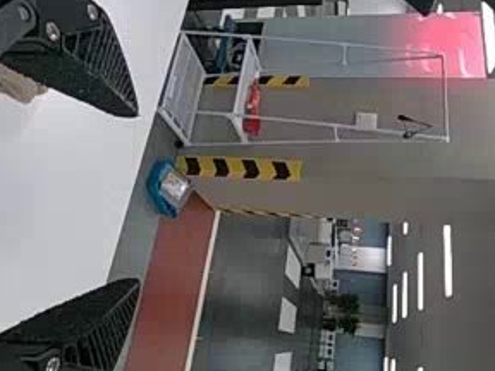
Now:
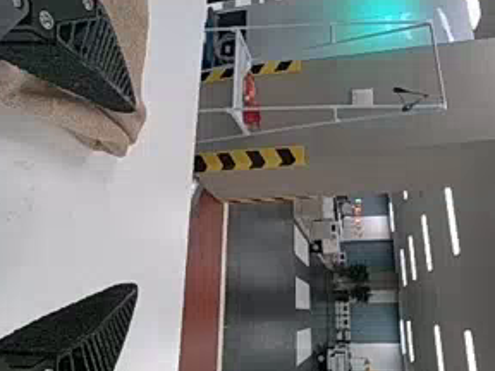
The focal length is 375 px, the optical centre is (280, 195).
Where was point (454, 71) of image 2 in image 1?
[462, 106]
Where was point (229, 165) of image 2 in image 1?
[223, 172]
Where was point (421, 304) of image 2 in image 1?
[408, 344]
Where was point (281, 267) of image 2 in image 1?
[268, 285]
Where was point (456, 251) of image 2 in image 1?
[448, 293]
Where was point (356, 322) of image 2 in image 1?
[340, 353]
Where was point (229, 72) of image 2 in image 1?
[236, 79]
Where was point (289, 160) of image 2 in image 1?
[284, 174]
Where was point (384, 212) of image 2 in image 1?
[382, 244]
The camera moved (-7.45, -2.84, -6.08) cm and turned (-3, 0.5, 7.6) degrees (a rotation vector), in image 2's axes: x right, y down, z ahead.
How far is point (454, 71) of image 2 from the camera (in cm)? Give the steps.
Same point in image 1: (462, 106)
Lens distortion: small
With the camera's turn undone = (462, 106) rotated by (3, -0.5, -7.6) degrees = (446, 62)
Parallax in y = 62 − 71 = -9 px, too small to triangulate
Depth ≈ 217.4 cm
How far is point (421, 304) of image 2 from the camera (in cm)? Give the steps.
Same point in image 1: (408, 344)
Lens distortion: small
With the camera's turn undone = (408, 344) rotated by (3, -0.5, -7.6) degrees = (419, 304)
Parallax in x = 419 − 421 = -2 px, too small to triangulate
Depth ≈ 935.3 cm
